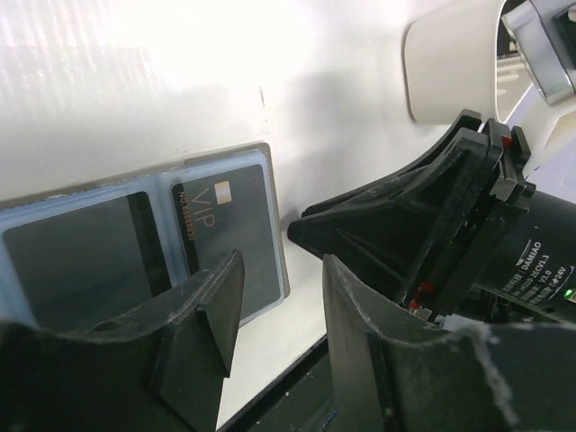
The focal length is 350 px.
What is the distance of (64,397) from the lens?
0.041 m

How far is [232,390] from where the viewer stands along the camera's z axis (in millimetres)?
219

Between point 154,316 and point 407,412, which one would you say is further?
point 154,316

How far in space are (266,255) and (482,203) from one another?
0.116 m

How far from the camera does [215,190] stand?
17.7 centimetres

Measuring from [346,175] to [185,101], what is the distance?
0.146 metres

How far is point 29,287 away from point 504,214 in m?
0.182

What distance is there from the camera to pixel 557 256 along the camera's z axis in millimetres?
151

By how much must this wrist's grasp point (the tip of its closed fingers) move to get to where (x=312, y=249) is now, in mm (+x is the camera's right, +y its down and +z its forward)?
(17, 2, 69)

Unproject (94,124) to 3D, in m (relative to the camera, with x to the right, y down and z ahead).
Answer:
(-0.080, -0.039, 0.142)

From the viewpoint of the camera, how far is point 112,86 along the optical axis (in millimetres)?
144

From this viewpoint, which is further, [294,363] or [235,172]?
[294,363]

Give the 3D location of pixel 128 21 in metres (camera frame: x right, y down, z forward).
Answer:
(-0.068, -0.083, 0.146)

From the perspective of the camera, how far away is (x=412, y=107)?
338mm

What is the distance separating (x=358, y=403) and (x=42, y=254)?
121 millimetres

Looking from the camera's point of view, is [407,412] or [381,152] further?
[381,152]

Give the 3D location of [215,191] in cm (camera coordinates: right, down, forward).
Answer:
(-3.8, -1.4, 17.7)

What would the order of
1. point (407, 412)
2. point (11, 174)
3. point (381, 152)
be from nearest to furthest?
point (407, 412) → point (11, 174) → point (381, 152)

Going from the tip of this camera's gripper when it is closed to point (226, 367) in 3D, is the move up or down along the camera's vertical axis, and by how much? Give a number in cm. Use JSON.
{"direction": "down", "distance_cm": 3.4}

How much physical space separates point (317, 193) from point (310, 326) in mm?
103

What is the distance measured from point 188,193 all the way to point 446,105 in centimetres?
25.4

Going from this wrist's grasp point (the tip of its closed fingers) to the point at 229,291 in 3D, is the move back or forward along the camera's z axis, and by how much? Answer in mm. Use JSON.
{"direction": "back", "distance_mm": 28}

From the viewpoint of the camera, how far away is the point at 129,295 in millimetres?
152

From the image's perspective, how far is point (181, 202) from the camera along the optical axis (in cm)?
16.5

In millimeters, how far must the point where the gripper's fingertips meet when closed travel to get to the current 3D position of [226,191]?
53

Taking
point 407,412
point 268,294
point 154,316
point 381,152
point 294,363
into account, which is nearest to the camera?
point 407,412

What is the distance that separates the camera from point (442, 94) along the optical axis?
30.9 cm
